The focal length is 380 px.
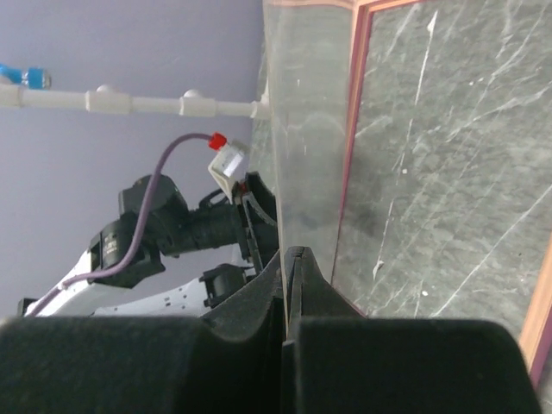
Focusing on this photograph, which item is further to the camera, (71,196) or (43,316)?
(71,196)

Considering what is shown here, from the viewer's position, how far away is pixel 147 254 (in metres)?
0.481

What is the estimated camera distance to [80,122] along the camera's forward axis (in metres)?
0.779

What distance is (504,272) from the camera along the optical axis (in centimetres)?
32.1

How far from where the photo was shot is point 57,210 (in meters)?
0.827

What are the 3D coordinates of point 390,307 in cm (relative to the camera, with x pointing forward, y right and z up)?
(46.2, 14.5, -12.7)

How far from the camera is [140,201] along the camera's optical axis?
44.3cm

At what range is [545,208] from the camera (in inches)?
11.28

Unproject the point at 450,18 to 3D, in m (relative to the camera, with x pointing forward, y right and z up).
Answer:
(0.368, 0.181, 0.195)

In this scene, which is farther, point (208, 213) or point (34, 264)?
point (34, 264)

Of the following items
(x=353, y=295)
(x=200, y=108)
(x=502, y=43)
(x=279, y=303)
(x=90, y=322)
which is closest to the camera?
(x=90, y=322)

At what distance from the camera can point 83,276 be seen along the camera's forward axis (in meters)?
0.505

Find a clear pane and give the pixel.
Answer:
(300, 130)

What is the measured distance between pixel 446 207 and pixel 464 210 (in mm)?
23

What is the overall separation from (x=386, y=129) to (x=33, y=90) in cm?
53.3

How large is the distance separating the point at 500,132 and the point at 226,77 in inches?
25.72

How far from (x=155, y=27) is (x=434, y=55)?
23.19 inches

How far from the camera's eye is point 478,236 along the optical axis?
34.5 centimetres
